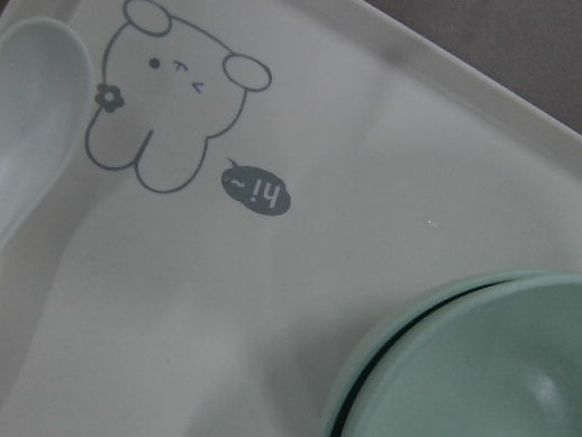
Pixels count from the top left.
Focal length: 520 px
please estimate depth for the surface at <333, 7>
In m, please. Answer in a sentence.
Along the camera's viewing axis, the surface at <333, 7> is 0.20 m out.

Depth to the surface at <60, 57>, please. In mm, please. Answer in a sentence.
In camera coordinates, the surface at <60, 57> has a depth of 172 mm.

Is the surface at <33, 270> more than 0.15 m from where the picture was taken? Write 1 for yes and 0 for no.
1

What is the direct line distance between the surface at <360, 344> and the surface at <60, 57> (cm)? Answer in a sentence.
From the surface at <360, 344> to the surface at <60, 57> it is 15 cm.

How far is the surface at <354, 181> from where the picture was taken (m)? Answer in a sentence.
From where the picture was taken, the surface at <354, 181> is about 0.21 m away.

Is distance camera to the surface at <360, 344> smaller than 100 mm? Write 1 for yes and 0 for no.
0

